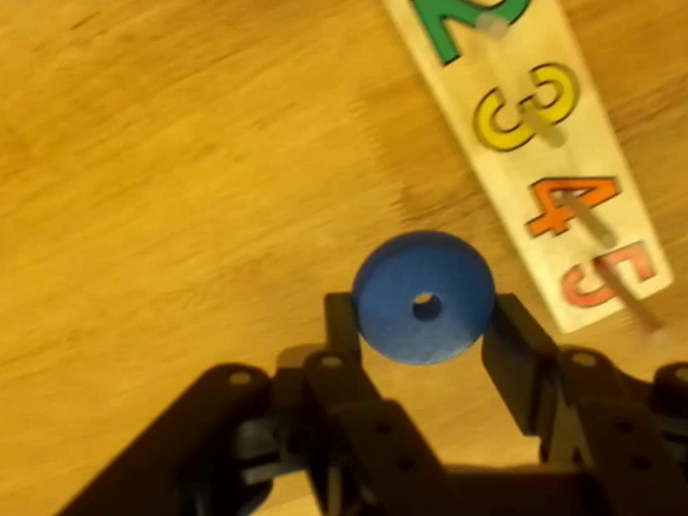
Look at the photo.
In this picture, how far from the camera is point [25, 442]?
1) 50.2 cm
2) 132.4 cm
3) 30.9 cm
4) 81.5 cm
3) 30.9 cm
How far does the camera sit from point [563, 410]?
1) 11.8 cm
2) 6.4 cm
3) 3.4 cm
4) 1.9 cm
1) 11.8 cm
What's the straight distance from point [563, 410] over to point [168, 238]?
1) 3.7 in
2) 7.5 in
2) 7.5 in
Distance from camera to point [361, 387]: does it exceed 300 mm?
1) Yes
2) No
2) No
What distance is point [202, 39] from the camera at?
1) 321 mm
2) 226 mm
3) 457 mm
2) 226 mm
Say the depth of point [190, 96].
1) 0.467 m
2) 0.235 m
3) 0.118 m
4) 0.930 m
2) 0.235 m
